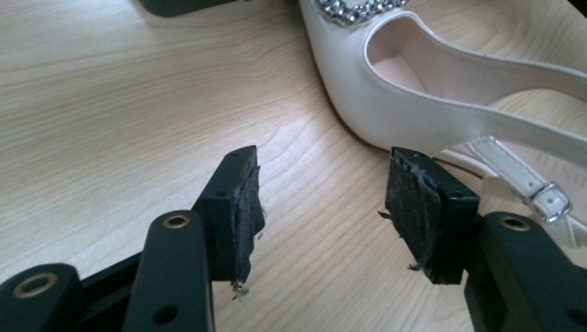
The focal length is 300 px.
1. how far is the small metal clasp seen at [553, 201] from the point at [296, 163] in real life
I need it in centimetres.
About 11.1 cm
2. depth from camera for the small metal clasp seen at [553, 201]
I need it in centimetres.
About 11.3 cm
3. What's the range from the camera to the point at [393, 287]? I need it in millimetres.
About 154 mm
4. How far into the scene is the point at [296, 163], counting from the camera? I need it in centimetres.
About 16.7 cm
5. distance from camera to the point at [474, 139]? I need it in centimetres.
About 12.9 cm
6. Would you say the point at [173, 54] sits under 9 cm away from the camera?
No
